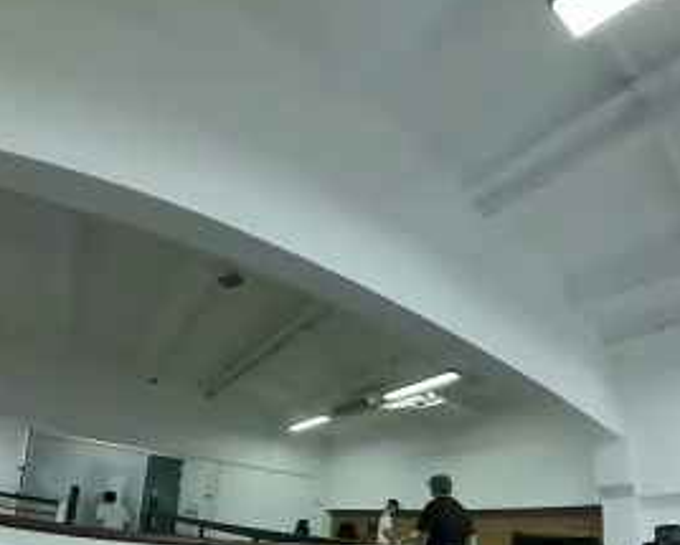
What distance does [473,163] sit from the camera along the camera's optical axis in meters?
3.054

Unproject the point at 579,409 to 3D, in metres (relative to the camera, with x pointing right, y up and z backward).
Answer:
(2.124, -1.022, -2.999)

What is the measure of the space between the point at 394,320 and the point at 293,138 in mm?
1087

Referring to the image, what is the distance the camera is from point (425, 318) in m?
2.035

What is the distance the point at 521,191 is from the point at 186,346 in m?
4.316

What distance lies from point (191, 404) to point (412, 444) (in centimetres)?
354.4

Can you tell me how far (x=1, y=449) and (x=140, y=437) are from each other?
2.104m

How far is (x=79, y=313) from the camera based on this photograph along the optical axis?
4.293 m

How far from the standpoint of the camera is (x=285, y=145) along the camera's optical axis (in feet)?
6.659

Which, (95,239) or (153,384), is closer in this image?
(95,239)

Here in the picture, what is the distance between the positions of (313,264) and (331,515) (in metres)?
4.760

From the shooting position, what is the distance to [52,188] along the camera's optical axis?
4.210ft

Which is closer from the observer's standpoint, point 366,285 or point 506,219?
point 366,285

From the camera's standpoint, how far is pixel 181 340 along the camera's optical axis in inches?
192.34

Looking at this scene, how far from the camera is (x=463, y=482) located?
15.402 ft

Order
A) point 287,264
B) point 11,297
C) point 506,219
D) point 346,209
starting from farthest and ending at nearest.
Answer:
point 11,297 → point 506,219 → point 346,209 → point 287,264

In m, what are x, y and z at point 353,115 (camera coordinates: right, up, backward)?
(0.099, 1.009, -2.595)

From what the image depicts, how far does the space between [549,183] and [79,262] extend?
432.8 cm

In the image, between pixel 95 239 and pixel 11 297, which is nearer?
pixel 95 239

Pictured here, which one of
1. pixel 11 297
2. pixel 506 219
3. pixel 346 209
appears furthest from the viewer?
pixel 11 297

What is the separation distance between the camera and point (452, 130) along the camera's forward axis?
2878 millimetres

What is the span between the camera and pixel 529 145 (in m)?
2.868

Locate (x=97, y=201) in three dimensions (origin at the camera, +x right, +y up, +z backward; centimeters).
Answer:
(-89.3, 32.8, -136.7)
